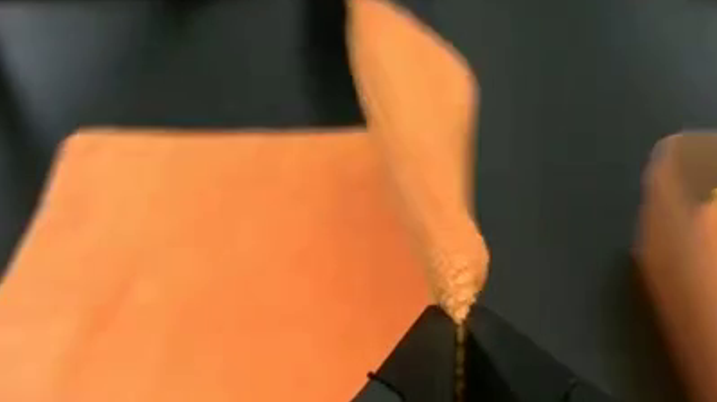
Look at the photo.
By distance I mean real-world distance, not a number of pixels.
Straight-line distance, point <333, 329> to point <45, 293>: 6 inches.
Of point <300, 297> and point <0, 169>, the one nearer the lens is point <300, 297>.
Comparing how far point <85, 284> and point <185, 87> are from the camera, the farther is point <185, 87>.
